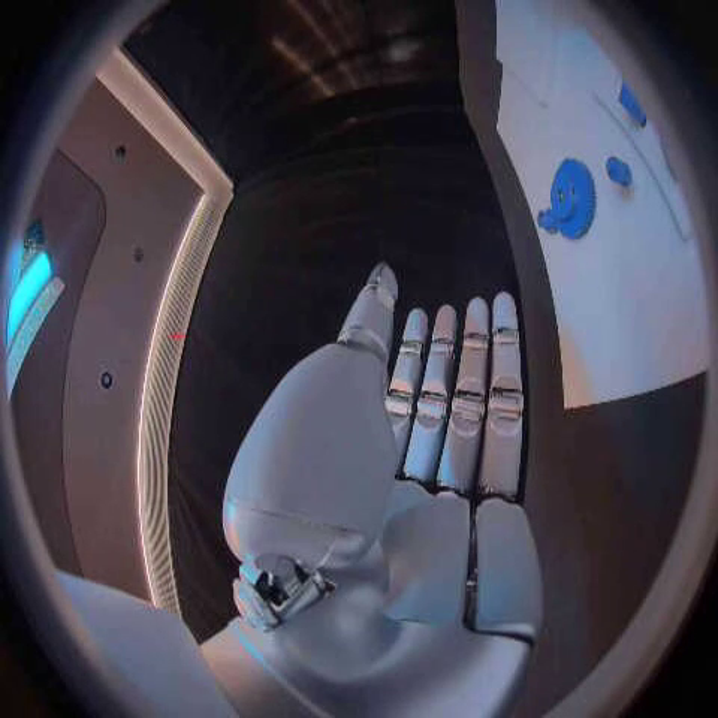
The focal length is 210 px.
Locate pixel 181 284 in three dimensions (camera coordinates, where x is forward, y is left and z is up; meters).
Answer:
(1.127, 1.335, 0.446)

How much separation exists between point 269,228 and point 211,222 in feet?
2.543

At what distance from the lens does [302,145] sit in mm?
1065

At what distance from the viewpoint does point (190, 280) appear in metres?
1.179

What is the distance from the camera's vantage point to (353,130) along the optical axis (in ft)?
3.039

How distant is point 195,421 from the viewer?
984 mm

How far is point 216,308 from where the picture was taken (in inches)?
41.57

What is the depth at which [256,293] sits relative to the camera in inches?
36.42

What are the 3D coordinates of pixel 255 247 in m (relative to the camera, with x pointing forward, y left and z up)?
(1.009, 0.612, 0.514)

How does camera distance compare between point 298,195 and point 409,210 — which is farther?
point 298,195

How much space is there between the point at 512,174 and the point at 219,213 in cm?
188.7

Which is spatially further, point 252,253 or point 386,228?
point 252,253

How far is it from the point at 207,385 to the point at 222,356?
0.190 meters

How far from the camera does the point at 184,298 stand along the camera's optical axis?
3.764 feet

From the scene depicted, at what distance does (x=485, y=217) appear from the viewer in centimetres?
61.3

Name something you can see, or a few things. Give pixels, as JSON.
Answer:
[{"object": "gear", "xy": [570, 196]}]

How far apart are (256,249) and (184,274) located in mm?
735

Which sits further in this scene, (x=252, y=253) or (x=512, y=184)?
(x=252, y=253)
